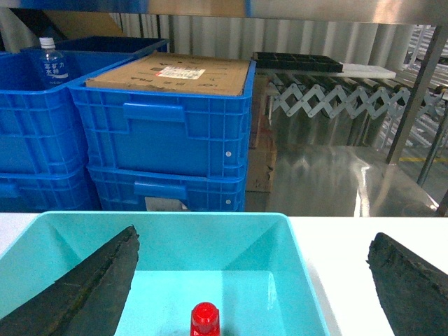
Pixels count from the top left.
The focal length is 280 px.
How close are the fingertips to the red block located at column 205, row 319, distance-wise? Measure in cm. Roughly 22 cm
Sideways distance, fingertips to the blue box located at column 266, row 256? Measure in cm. 4 cm right
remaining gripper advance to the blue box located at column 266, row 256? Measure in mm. Roughly 206 mm
